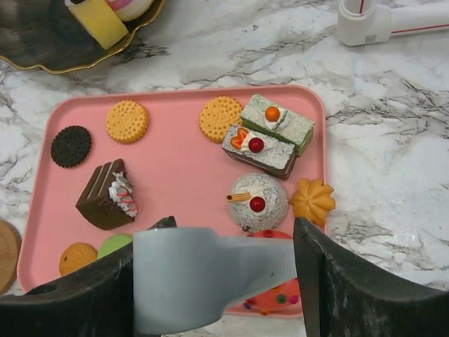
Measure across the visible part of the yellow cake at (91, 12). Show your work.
True span ≈ 3.5 cm
Edge pixels: (80, 23), (104, 1)
Span in the image = √((104 - 80)² + (23 - 1)²) = 33 px
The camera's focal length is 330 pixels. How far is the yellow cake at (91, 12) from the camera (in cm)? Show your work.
Distance = focal length × true span / span in the image = 330 × 3.5 / 33 = 35.0 cm
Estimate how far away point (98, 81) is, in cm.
39.3
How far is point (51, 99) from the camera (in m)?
0.398
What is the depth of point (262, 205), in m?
0.282
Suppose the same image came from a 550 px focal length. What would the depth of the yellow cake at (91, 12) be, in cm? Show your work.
Distance = focal length × true span / span in the image = 550 × 3.5 / 33 = 58.3 cm
